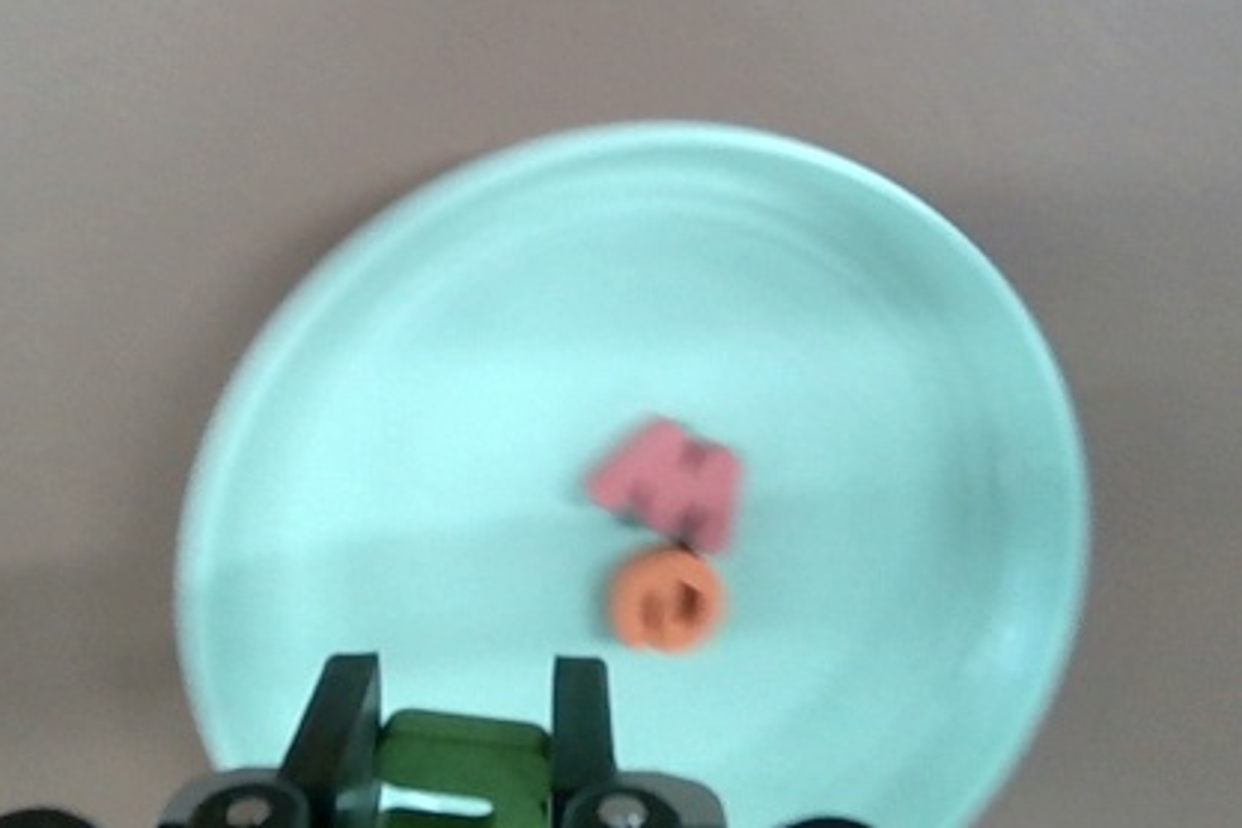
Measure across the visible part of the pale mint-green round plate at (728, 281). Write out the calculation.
Real size ≈ 19.5 cm
Edges: (222, 405), (1084, 540)
Apparent size = √((1084 - 222)² + (540 - 405)²) = 873 px
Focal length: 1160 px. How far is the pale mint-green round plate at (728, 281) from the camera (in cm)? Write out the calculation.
Depth = focal length · real size / apparent size = 1160 · 19.5 / 873 = 25.9 cm
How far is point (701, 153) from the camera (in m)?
0.240
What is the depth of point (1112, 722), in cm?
30.3
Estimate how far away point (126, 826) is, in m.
0.266
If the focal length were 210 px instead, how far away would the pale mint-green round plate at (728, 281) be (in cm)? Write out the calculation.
Depth = focal length · real size / apparent size = 210 · 19.5 / 873 = 4.7 cm
